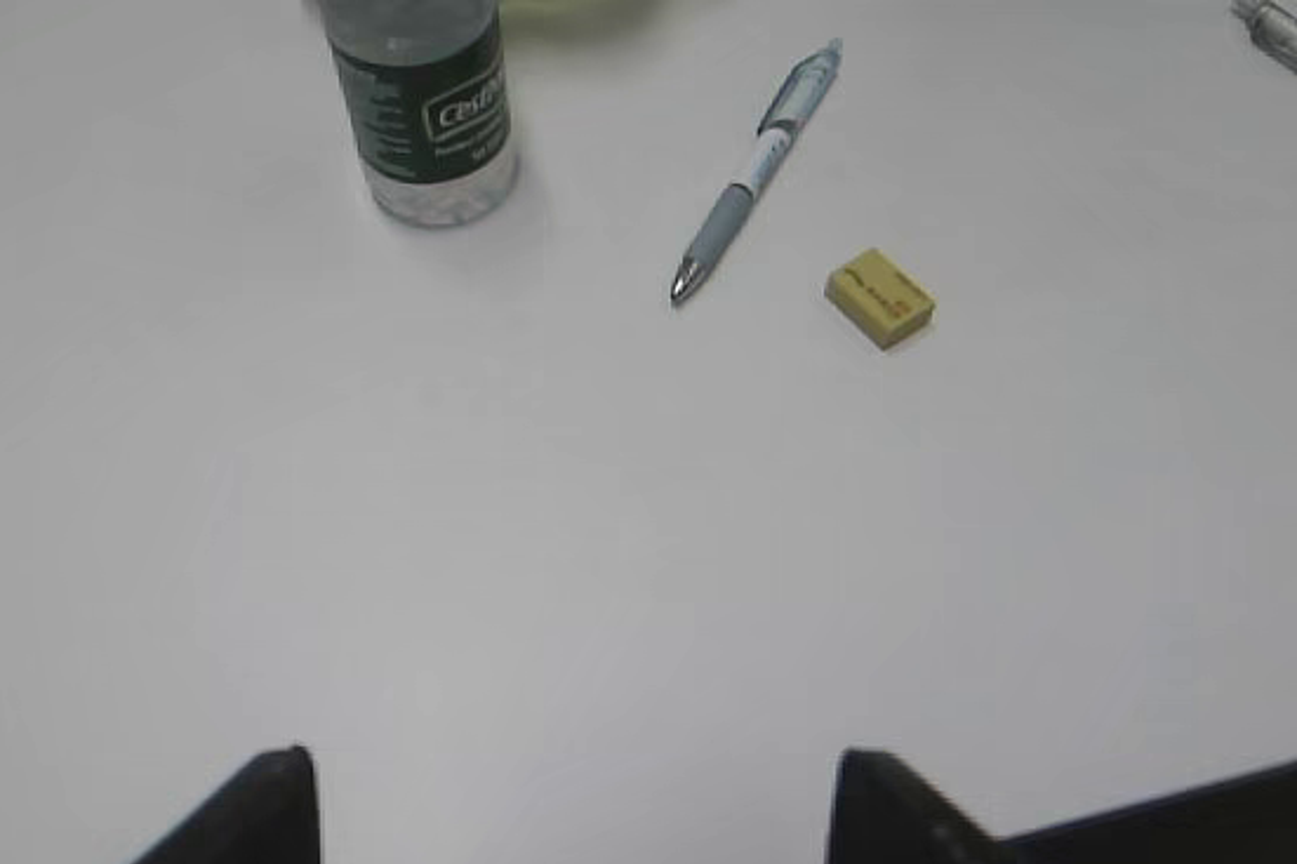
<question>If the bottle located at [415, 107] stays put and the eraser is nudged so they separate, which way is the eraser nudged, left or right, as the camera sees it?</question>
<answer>right</answer>
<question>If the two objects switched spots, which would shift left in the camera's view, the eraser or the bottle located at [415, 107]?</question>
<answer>the eraser</answer>
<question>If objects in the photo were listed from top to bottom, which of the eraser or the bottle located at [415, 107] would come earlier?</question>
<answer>the bottle</answer>
